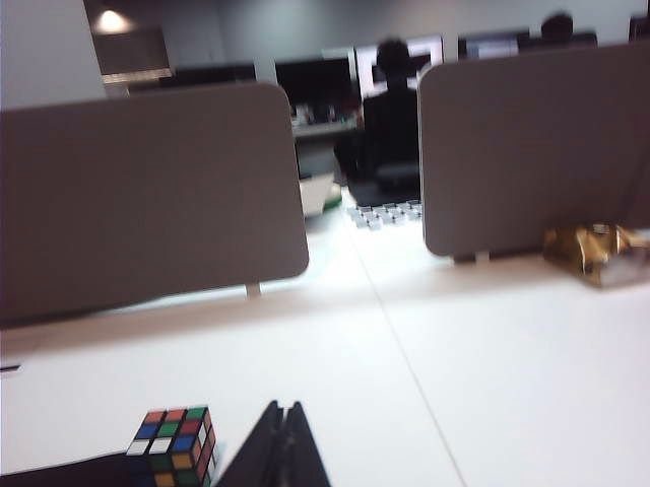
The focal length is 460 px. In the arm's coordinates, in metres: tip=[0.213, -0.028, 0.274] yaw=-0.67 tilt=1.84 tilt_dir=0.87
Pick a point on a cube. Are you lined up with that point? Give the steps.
Cube: pixel (174, 444)
Going straight down, the gripper lands: below the image
Offset right in the image ≈ -0.148 m
Offset up in the image ≈ 0.241 m
Image right, in the arm's axes = (cos(yaw), sin(yaw)) = (cos(-0.67), sin(-0.67)) = (0.784, -0.621)
Image up, in the arm's axes = (-sin(yaw), cos(yaw)) = (0.621, 0.784)
Move = offset right * image right + offset up * image up = -0.148 * (0.784, -0.621) + 0.241 * (0.621, 0.784) = (0.034, 0.281) m
Target = tip + move = (0.213, -0.028) + (0.034, 0.281) = (0.247, 0.253) m
Distance to move = sqrt(0.034^2 + 0.281^2) = 0.283 m
Lined up (within 0.02 m)? 0.283 >= 0.02, so no
